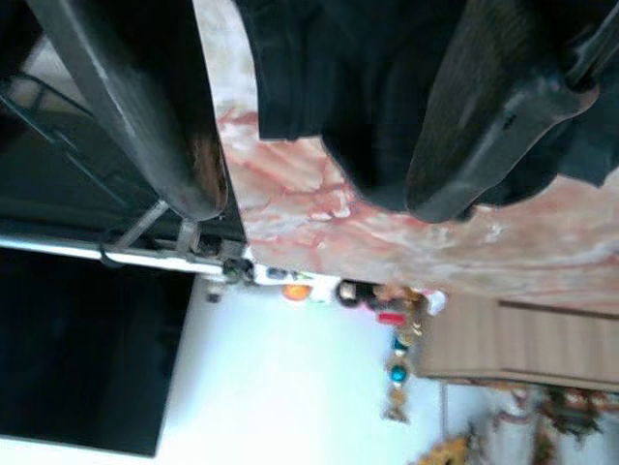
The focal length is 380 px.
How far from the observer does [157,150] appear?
0.066m

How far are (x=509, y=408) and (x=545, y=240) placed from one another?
96.1 cm

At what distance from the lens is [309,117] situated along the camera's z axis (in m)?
0.247

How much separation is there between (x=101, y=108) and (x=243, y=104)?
0.704ft

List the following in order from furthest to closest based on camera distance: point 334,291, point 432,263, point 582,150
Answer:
point 334,291 > point 432,263 > point 582,150

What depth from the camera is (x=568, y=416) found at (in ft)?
3.316

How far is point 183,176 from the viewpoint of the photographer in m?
0.075

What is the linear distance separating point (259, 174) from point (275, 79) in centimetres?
15.8

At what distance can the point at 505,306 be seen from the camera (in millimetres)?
937

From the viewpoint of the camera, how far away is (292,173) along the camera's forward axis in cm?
36.4

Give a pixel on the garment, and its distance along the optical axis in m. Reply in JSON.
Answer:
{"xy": [358, 88], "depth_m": 0.221}

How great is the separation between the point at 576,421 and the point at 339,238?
0.932 metres

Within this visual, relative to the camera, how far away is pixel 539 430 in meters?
1.129

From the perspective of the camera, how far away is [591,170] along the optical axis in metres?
0.270

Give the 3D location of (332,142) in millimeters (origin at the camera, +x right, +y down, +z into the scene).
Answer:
(16, -67, 266)

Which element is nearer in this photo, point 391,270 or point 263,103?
point 263,103

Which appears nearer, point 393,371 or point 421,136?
point 421,136

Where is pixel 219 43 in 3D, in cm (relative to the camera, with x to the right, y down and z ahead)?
(-5.2, -11.3, 22.0)
